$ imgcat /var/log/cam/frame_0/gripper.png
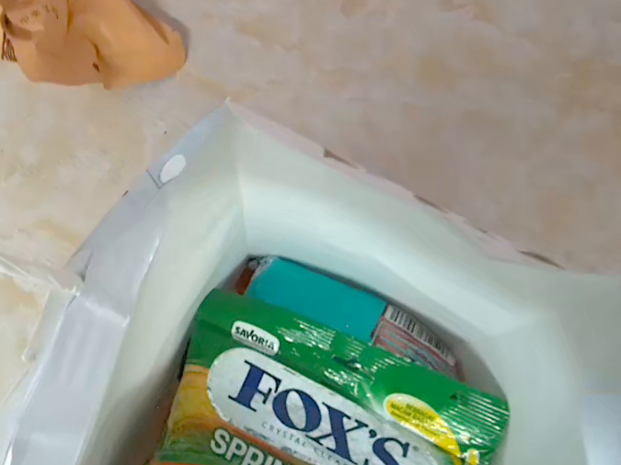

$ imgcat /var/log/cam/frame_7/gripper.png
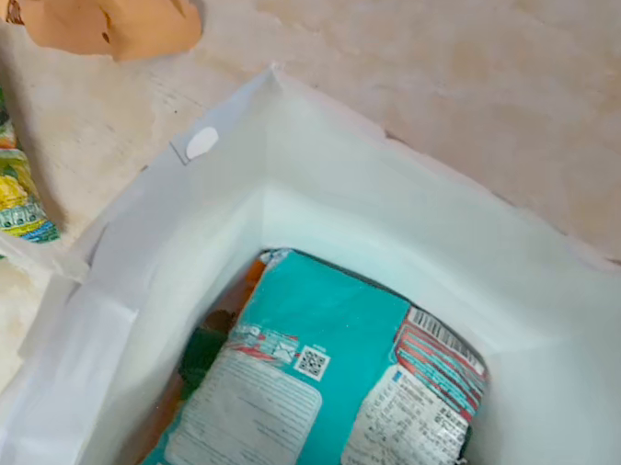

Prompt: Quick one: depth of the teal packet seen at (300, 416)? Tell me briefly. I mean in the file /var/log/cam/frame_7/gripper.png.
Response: It's roughly 28.9 centimeters from the lens.

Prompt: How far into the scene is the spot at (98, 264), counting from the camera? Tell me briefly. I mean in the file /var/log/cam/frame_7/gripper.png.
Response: The camera is 15.1 centimeters from the spot at (98, 264).

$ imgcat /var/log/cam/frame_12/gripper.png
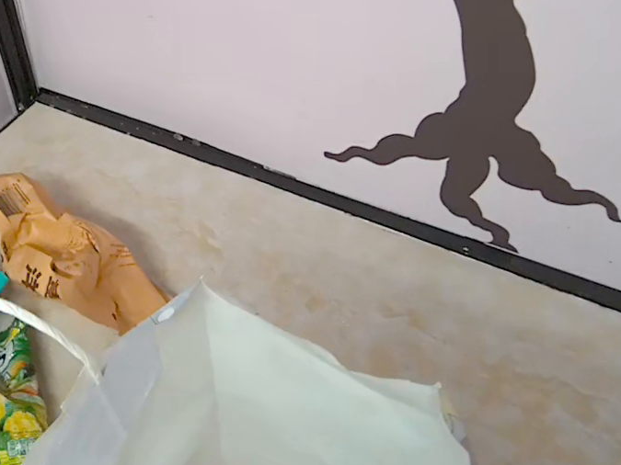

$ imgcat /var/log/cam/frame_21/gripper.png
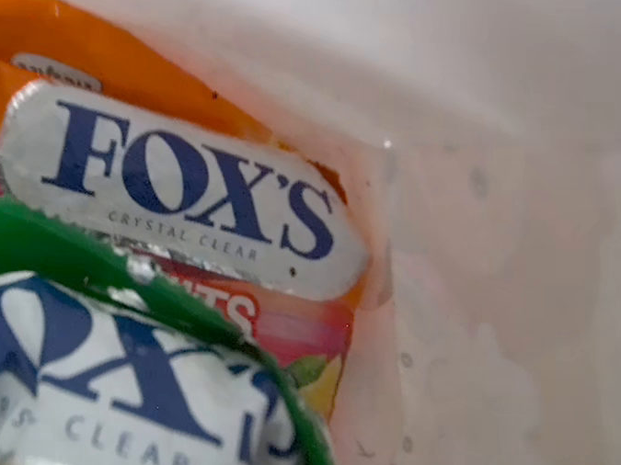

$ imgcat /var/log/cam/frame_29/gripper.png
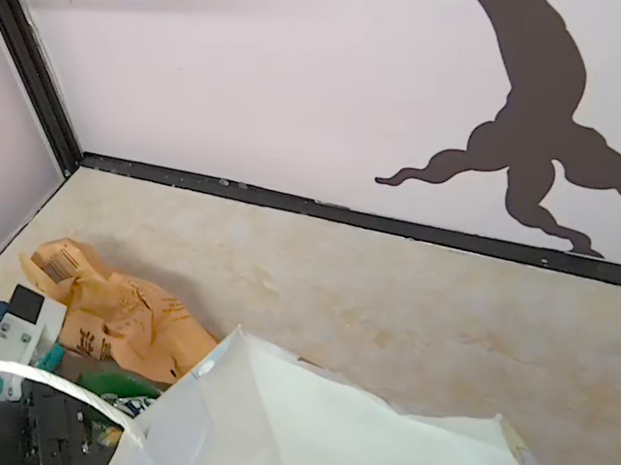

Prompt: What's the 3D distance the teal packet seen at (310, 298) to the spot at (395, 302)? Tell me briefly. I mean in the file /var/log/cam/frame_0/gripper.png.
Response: The distance is about 4.3 centimeters.

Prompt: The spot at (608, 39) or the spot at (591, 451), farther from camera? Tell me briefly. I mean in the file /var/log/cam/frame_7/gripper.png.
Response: That would be the spot at (608, 39).

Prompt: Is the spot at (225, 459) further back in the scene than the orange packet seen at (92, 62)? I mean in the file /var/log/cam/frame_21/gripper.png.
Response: nope

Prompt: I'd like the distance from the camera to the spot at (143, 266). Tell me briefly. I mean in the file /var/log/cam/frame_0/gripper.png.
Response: Its depth is about 20.1 centimeters.

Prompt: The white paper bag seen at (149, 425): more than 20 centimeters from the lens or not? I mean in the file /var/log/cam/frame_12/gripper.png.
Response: yep

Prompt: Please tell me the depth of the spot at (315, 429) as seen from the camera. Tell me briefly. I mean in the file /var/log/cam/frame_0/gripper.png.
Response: Estimated at 29.8 centimeters.

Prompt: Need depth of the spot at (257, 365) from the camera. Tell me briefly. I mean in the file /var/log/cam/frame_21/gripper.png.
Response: 8.7 centimeters, roughly.

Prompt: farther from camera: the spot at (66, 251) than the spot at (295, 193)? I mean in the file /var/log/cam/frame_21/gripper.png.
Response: nope

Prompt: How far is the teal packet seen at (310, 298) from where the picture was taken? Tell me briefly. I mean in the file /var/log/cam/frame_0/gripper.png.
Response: 34.7 centimeters, roughly.

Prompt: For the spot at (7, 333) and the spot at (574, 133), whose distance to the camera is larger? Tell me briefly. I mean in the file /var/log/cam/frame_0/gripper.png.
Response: the spot at (574, 133)

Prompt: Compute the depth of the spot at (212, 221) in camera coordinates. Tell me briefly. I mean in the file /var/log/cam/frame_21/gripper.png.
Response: It's 15.2 centimeters away.

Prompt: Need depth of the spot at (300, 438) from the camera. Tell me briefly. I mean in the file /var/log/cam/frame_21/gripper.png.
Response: The depth is 8.7 centimeters.

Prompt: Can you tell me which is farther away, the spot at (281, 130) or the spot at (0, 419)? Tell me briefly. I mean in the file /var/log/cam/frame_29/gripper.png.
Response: The spot at (281, 130) is farther.

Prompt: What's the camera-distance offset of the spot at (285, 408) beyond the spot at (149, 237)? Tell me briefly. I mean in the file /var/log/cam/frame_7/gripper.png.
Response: About 12.4 centimeters further away.

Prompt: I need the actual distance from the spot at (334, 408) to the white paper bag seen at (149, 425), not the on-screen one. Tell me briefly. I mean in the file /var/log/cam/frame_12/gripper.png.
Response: The distance is about 9.3 centimeters.

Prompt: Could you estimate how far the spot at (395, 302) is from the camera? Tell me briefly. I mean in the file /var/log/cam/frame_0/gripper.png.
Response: I'd say 35.9 centimeters.

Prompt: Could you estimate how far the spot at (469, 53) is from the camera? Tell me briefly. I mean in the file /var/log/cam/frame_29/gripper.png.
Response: The depth is 61.1 centimeters.

